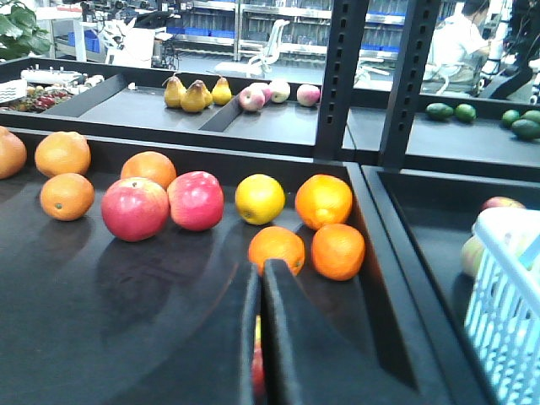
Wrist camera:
sensor-to-surface at (120, 261) distance ... 58.5 centimeters.
depth of the surface at (310, 218) ... 67.8 centimeters.
distance from the surface at (408, 293) to the surface at (84, 142) ... 63.8 centimeters.
the surface at (84, 142) depth from viewpoint ... 80.3 centimeters.
the surface at (204, 162) distance from viewpoint ... 83.6 centimeters.
nearer to lens (the surface at (14, 132) / the surface at (408, 293)) ... The surface at (408, 293).
